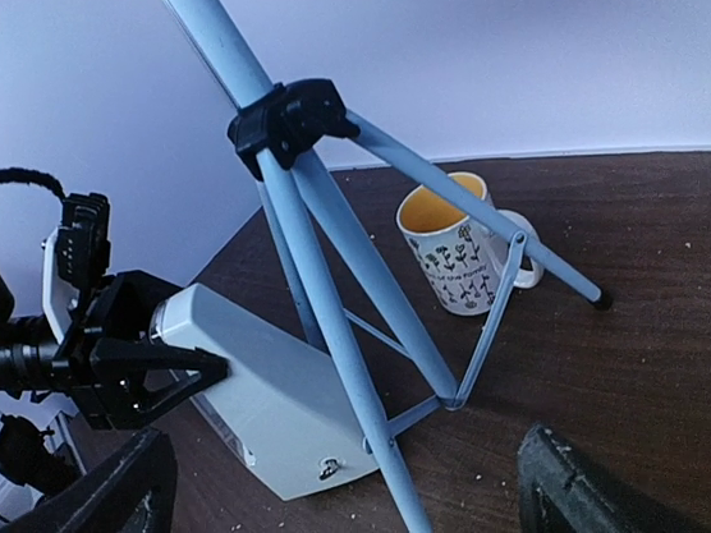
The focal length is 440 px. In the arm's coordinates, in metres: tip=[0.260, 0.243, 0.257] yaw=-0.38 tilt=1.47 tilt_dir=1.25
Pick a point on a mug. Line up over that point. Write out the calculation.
Mug: pixel (460, 257)
Going straight down, the gripper lands: below the image
Offset right in the image ≈ 0.036 m
Offset up in the image ≈ 0.248 m
Image right, in the arm's axes = (cos(yaw), sin(yaw)) = (cos(-0.38), sin(-0.38)) = (0.929, -0.371)
Image up, in the arm's axes = (-sin(yaw), cos(yaw)) = (0.371, 0.929)
Move = offset right × image right + offset up × image up = 0.036 × (0.929, -0.371) + 0.248 × (0.371, 0.929) = (0.125, 0.217) m
Goal = tip + move = (0.260, 0.243) + (0.125, 0.217) = (0.385, 0.460) m
Length of the move = √(0.125² + 0.217²) = 0.250 m
Lined up before the move (within 0.02 m)? 0.250 ≥ 0.02, so no
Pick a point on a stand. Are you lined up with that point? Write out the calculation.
Stand: pixel (296, 188)
Going straight down, the gripper lands: below the image
Offset right in the image ≈ -0.011 m
Offset up in the image ≈ 0.117 m
Image right, in the arm's axes = (cos(yaw), sin(yaw)) = (cos(-0.38), sin(-0.38)) = (0.929, -0.371)
Image up, in the arm's axes = (-sin(yaw), cos(yaw)) = (0.371, 0.929)
Move = offset right × image right + offset up × image up = -0.011 × (0.929, -0.371) + 0.117 × (0.371, 0.929) = (0.033, 0.113) m
Goal = tip + move = (0.260, 0.243) + (0.033, 0.113) = (0.293, 0.356) m
Length of the move = √(0.033² + 0.113²) = 0.118 m
Lined up (within 0.02 m)? 0.118 ≥ 0.02, so no
